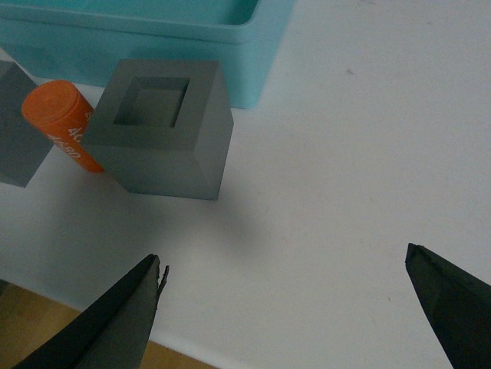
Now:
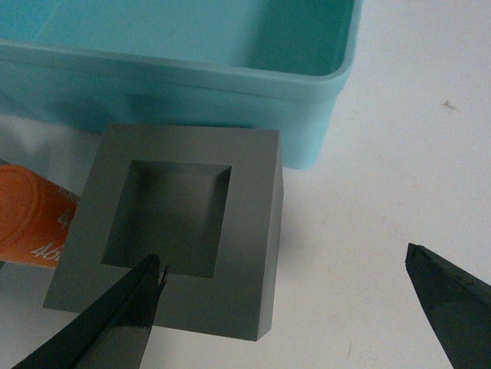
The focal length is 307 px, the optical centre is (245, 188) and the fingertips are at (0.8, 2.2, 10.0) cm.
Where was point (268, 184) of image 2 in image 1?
[209, 88]
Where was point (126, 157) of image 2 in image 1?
[129, 75]
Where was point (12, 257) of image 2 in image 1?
[56, 134]
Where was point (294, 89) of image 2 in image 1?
[224, 33]
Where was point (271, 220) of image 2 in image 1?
[210, 109]
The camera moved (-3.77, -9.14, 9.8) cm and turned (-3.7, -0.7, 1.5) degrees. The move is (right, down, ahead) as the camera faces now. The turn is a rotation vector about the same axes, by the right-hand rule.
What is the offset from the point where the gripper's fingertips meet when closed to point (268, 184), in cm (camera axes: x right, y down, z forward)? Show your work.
Same point in image 1: (209, 88)
Lens distortion: small
Corrected for the turn = (209, 88) rotated by (3.7, 0.7, -1.5) degrees = (209, 67)
Parallax in y = 67 - 184 = -117 px
Pixels from centre = 67 - 188 = -121 px
Depth = (focal length * move down - pixels from centre * move ahead) / parallax = (307 * (-9.14) - (-121) * 9.8) / (-117) = (-2805.98 - (-1185.8)) / (-117) = -1620.18 / (-117) = 13.8 cm
Right of the camera = (x - centre x) * depth / focal length = (268 - 245) * 13.8 / 307 = 1.0 cm
Down from the camera = (y - centre y) * depth / focal length = (184 - 188) * 13.8 / 307 = -0.2 cm
From the fingertips = (right, down, depth) - fingertips = (1.0, -0.2, 13.8) - (0.8, 2.2, 10.0) = (0.2, -2.4, 3.8) cm
Between the fingers? no
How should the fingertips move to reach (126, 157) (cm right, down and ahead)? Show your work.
Same point in image 1: (129, 75)
Lens distortion: small
Corrected for the turn = (129, 75) rotated by (3.7, 0.7, -1.5) degrees = (127, 56)
Parallax in y = 56 - 157 = -101 px
Pixels from centre = 56 - 188 = -132 px
Depth = (focal length * move down - pixels from centre * move ahead) / parallax = (307 * (-9.14) - (-132) * 9.8) / (-101) = (-2805.98 - (-1293.6)) / (-101) = -1512.38 / (-101) = 15.0 cm
Right of the camera = (x - centre x) * depth / focal length = (126 - 245) * 15.0 / 307 = -5.8 cm
Down from the camera = (y - centre y) * depth / focal length = (157 - 188) * 15.0 / 307 = -1.5 cm
From the fingertips = (right, down, depth) - fingertips = (-5.8, -1.5, 15.0) - (0.8, 2.2, 10.0) = (-6.6, -3.7, 5.0) cm
Between the fingers? no
